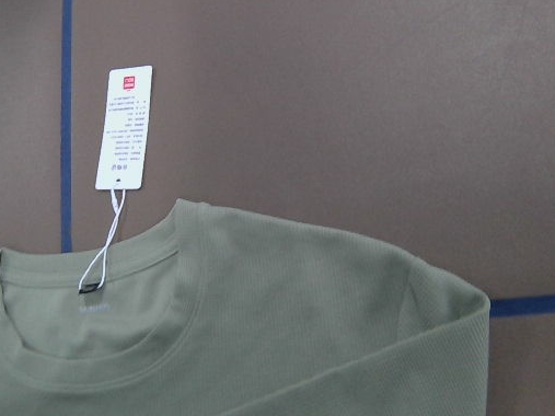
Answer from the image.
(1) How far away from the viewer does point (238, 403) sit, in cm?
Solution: It's roughly 32 centimetres from the lens.
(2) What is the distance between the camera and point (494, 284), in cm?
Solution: The camera is 30 centimetres from point (494, 284).
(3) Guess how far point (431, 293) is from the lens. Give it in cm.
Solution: Around 31 centimetres.
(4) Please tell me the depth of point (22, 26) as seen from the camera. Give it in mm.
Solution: The camera is 444 millimetres from point (22, 26).
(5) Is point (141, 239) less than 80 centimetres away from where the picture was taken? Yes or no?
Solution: yes
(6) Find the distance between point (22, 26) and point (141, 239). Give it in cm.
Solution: ~24 centimetres
